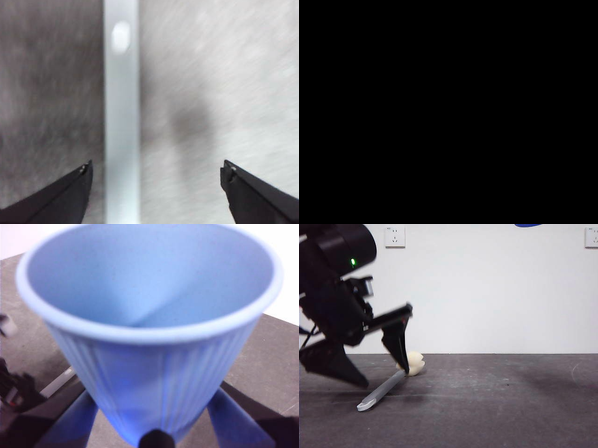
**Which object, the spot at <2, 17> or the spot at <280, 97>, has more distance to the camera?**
spot at <280, 97>

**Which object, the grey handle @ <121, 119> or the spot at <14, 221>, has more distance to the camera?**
grey handle @ <121, 119>

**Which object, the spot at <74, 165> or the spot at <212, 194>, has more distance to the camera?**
spot at <212, 194>

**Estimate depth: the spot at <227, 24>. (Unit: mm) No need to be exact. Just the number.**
197

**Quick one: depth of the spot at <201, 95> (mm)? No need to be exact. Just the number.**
181

